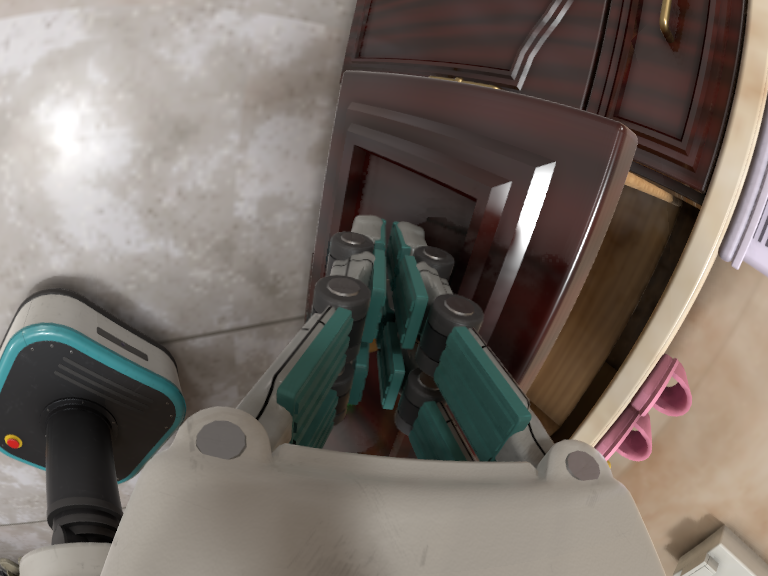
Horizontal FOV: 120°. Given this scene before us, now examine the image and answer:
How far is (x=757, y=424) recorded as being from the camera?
40.8 centimetres

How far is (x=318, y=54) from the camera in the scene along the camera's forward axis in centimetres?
69.4

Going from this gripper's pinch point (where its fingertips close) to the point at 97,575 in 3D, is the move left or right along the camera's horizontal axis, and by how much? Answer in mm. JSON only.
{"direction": "left", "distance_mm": 388}

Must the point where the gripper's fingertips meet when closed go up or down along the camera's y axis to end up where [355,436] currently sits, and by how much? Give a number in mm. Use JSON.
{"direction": "down", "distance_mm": 99}

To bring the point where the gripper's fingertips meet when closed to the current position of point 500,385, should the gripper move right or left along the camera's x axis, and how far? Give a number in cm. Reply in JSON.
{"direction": "right", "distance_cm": 2.6}

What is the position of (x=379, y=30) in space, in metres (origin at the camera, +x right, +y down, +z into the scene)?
(-0.008, -0.468, 0.551)

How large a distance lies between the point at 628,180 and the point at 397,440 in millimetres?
192

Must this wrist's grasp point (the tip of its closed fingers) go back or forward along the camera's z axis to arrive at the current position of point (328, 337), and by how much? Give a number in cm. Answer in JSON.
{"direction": "back", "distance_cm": 7.2}

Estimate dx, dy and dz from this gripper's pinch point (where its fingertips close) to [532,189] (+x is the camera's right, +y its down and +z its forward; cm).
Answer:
(4.7, -3.1, -4.5)

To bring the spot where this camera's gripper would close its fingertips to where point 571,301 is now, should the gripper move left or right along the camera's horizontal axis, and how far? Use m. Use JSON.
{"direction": "right", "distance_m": 0.064}

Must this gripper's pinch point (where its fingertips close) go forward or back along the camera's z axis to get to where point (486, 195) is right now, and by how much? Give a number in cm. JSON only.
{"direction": "back", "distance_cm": 3.5}

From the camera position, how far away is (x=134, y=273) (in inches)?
27.82

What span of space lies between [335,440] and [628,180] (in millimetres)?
265

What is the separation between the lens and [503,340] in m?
0.125

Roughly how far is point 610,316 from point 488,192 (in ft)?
1.301

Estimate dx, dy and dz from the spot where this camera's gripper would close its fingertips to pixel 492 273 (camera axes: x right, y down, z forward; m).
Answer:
(0.038, -0.005, -0.028)

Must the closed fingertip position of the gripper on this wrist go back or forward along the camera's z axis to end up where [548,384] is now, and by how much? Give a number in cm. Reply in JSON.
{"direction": "forward", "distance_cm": 34.7}

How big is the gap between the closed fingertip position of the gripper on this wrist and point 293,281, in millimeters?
877

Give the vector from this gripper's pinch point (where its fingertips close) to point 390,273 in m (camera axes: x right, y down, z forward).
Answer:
(0.004, -0.006, -0.008)

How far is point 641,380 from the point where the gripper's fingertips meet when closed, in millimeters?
312
